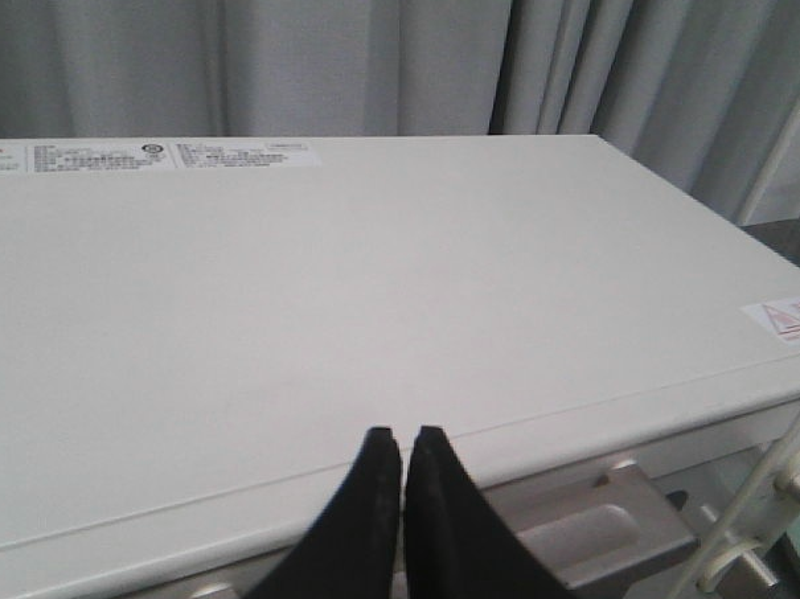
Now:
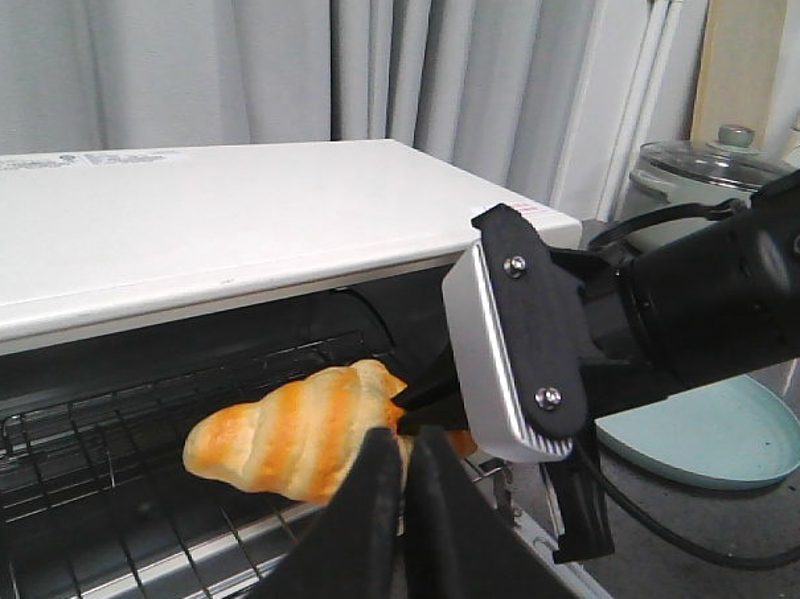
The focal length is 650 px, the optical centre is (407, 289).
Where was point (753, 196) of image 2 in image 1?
moved
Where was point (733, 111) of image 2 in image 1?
out of view
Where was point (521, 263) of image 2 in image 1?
moved
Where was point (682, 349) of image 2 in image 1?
moved
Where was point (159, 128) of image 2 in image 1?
[285, 86]
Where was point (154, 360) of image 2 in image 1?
hidden
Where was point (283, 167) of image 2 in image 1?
[443, 186]
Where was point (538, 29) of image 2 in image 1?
out of view
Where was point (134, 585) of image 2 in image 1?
out of view
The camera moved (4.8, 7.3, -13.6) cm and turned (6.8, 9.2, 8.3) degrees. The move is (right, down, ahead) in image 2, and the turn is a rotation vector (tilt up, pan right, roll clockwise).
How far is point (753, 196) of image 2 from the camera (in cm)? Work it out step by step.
In image 1: it moved, so can't triangulate
Estimated depth: about 22.6 cm
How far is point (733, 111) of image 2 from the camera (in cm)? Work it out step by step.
In image 1: out of view, so can't triangulate
Estimated depth: about 115.6 cm
